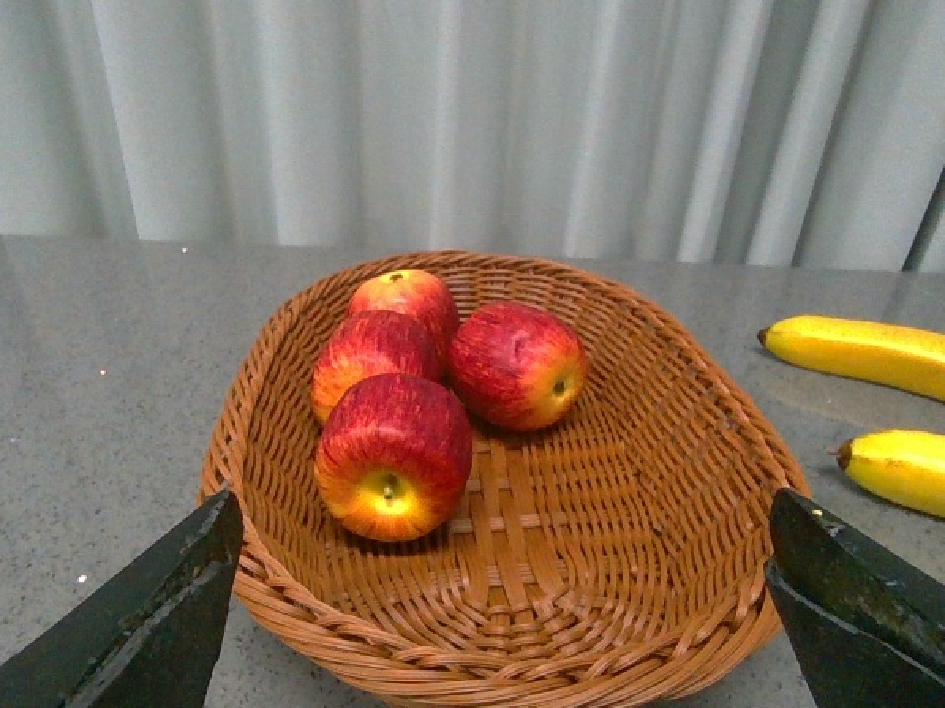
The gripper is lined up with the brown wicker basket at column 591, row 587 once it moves 5.5 centimeters to the right and 13.9 centimeters down.
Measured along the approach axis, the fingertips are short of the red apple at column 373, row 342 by 19.7 centimeters.
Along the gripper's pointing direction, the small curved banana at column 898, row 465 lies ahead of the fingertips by 17.6 centimeters.
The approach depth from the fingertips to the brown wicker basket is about 10.3 centimeters.
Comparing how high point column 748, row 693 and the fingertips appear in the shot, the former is lower.
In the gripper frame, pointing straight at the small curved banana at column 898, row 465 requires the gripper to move down.
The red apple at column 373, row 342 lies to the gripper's left.
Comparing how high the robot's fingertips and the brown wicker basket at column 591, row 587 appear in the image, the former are higher.
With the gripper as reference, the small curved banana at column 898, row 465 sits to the right.
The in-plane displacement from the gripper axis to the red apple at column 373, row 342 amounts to 4.0 centimeters to the left and 7.4 centimeters down.
